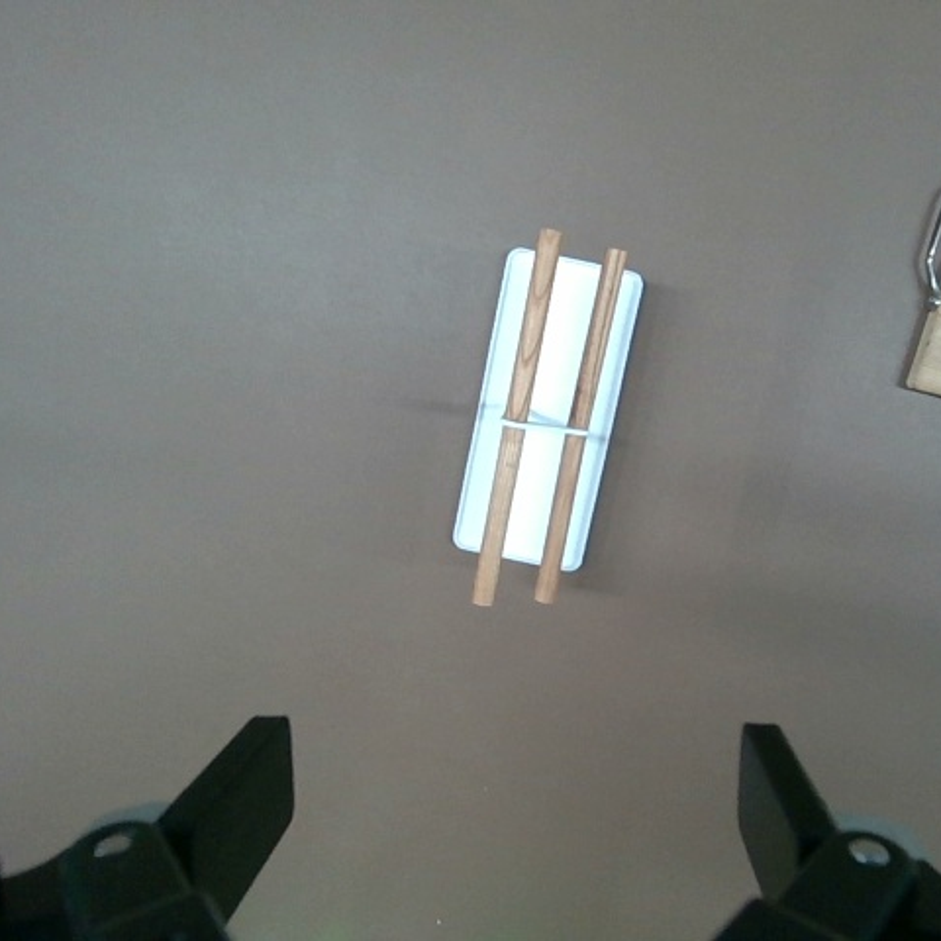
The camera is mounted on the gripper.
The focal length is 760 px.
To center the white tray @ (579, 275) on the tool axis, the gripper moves 20 mm to the right and 176 mm up.
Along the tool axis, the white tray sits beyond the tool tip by 409 mm.
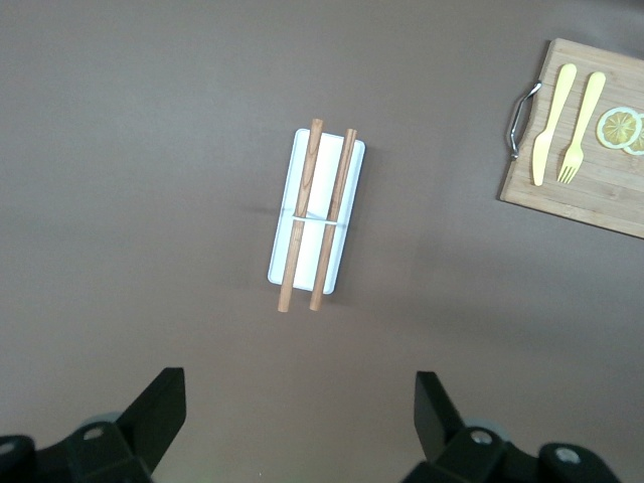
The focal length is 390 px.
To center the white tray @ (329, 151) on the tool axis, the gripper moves 16 mm to the right and 161 mm up.
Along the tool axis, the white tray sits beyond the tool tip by 405 mm.
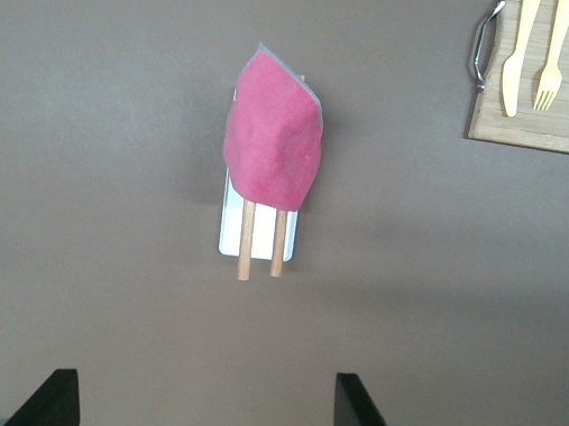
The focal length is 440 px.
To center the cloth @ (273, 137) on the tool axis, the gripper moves 50 mm to the right and 137 mm up.
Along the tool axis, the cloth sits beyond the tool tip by 313 mm.
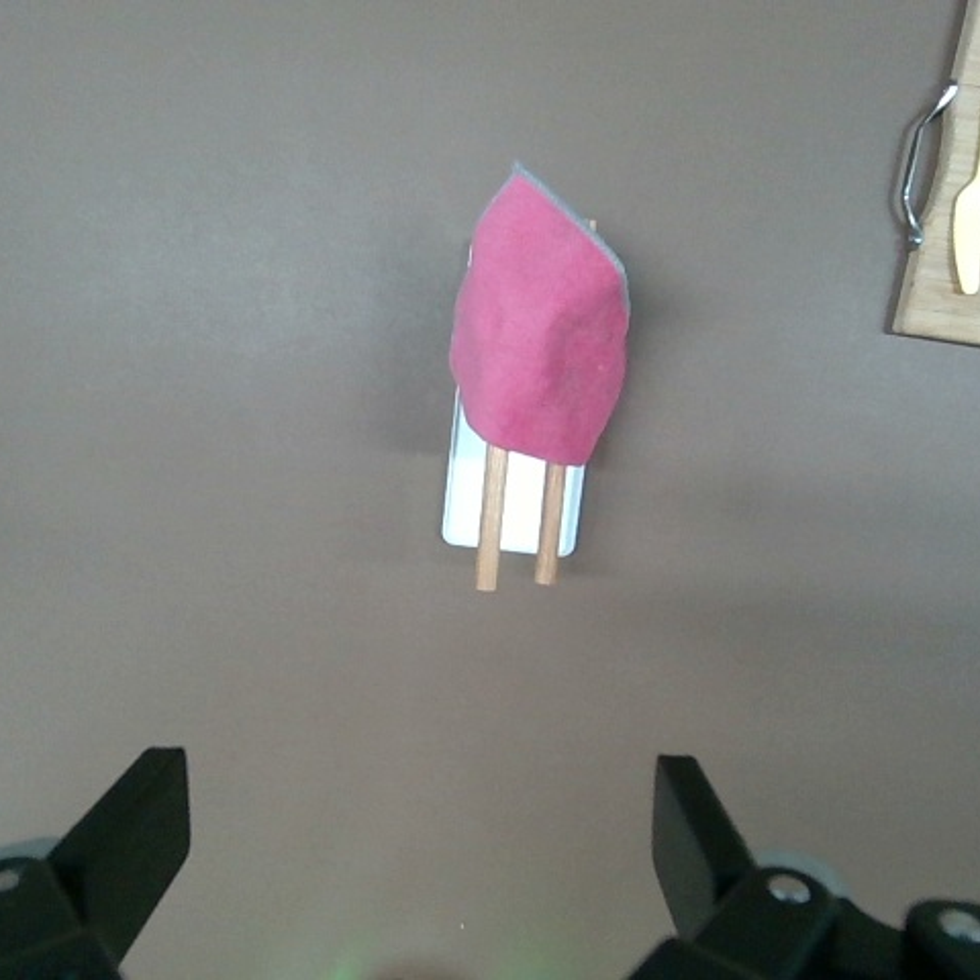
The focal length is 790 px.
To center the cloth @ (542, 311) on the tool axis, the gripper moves 50 mm to the right and 145 mm up.
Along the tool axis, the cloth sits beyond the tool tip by 314 mm.
